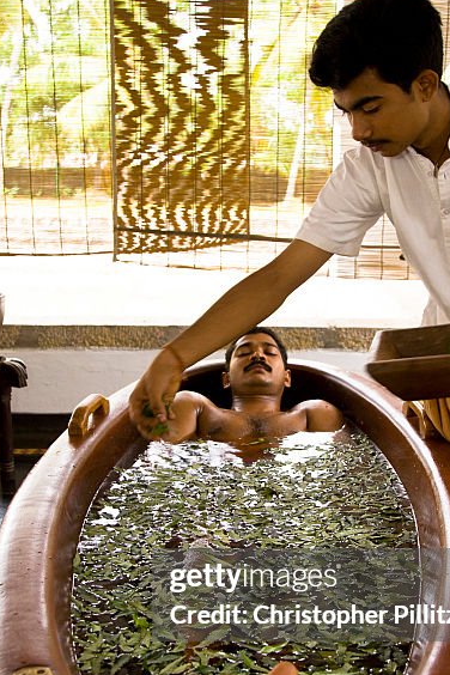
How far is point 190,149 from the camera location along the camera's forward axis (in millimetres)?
4118

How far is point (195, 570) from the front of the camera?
1.81 m

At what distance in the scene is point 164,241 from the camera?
423 cm

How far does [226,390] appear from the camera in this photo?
298cm

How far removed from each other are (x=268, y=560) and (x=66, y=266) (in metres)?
3.41

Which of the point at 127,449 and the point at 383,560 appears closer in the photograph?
the point at 383,560

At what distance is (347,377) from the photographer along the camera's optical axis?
9.32 ft

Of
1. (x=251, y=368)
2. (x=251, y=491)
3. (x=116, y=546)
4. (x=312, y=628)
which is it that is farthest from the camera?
(x=251, y=368)

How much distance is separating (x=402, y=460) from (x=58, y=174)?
271 centimetres

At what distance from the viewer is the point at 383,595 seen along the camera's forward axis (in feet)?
5.47

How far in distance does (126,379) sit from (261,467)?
1.84 meters

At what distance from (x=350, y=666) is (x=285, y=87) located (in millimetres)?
3141

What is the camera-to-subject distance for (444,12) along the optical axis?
160 inches

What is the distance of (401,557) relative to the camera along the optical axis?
70.6 inches

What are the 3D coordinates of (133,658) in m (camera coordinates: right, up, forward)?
(-0.16, -0.55, 1.47)

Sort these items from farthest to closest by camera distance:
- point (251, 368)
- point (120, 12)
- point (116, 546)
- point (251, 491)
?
point (120, 12) > point (251, 368) > point (251, 491) > point (116, 546)

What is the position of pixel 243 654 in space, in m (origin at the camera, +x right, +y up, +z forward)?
(0.03, -0.55, 1.50)

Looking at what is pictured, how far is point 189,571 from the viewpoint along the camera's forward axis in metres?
1.81

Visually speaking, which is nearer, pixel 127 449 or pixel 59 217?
pixel 127 449

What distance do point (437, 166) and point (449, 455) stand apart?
0.65 metres

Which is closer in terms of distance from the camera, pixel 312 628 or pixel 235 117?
pixel 312 628

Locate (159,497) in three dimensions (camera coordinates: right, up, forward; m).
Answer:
(-0.17, -0.41, 2.22)

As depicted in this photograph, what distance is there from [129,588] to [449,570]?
625 mm
